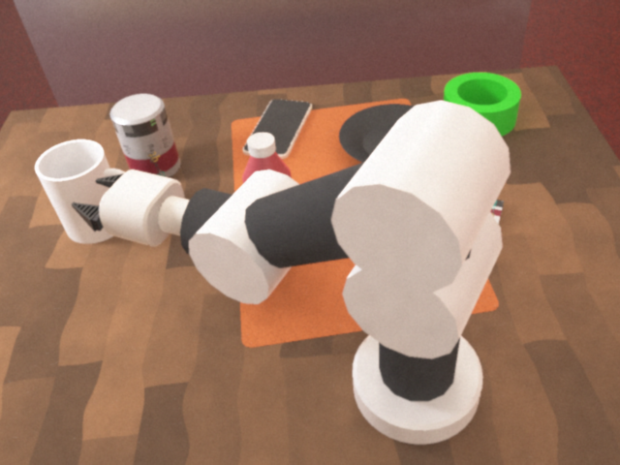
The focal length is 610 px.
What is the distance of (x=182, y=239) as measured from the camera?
63.9cm

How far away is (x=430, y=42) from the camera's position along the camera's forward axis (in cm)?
123.0

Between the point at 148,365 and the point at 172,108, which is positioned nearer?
the point at 148,365

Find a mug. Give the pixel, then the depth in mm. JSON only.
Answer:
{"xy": [76, 187], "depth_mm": 754}

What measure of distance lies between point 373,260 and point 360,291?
42 mm

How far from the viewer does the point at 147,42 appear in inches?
47.67

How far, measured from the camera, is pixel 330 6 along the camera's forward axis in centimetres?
117.2

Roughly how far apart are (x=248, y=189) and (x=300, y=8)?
0.667m

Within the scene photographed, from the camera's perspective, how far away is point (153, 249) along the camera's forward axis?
801 mm

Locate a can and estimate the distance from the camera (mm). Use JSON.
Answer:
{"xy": [145, 135], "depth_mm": 840}

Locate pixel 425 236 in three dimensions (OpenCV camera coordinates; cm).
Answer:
(7.6, 0.3, 39.5)

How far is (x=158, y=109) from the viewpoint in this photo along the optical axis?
84.0cm

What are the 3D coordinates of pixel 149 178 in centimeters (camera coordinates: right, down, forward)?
(-17.7, -6.0, 68.0)

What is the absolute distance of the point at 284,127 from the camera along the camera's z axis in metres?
0.964

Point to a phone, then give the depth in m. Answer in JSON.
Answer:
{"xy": [282, 124], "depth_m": 0.970}

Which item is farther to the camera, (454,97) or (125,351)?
(454,97)

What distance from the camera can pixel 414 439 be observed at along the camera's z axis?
57.0 cm

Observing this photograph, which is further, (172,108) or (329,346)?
(172,108)

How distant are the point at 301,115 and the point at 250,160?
0.320 meters

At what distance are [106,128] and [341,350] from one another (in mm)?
594
